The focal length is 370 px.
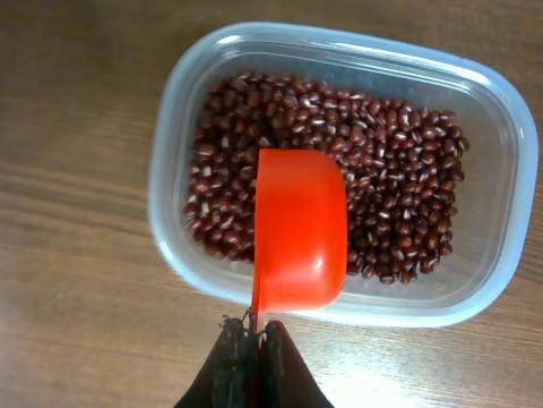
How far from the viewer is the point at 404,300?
0.539 ft

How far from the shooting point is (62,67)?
8.39 inches

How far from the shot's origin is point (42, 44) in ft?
0.69

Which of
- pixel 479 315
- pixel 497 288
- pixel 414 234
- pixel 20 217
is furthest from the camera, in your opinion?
pixel 479 315

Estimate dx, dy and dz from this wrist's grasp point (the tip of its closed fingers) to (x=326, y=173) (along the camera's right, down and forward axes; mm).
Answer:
(19, -43, 13)

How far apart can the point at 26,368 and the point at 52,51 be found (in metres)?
0.19

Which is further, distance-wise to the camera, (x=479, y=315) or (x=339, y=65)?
(x=479, y=315)

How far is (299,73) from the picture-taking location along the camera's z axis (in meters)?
0.17

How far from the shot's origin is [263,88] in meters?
0.17

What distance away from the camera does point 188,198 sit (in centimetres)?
16.7

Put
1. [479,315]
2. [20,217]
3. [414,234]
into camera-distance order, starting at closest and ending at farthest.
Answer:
[414,234] → [20,217] → [479,315]

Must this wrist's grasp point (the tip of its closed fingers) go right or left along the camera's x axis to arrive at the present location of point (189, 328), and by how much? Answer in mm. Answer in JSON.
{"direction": "left", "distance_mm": 47}

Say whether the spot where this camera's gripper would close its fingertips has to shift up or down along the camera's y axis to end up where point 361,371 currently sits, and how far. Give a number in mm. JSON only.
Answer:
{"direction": "down", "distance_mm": 71}

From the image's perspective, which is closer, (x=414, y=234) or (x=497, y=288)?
(x=497, y=288)

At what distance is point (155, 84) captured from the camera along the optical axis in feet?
0.71

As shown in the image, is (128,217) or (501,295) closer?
(128,217)

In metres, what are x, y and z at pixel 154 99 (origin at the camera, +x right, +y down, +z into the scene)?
(-0.070, -0.063, 0.218)

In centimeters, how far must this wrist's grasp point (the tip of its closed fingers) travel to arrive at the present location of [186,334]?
14.5

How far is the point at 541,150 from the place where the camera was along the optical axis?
0.24 meters

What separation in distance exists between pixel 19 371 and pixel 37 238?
0.269ft

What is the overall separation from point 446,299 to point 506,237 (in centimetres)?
3.7

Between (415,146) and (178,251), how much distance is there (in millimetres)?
127

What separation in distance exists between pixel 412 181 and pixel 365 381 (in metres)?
0.13

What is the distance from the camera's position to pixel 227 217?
170mm

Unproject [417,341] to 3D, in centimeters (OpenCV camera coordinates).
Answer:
(9.3, 8.7, 23.5)

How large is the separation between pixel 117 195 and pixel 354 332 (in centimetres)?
16.9

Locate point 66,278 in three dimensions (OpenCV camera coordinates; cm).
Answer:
(-12.4, 4.5, 21.7)
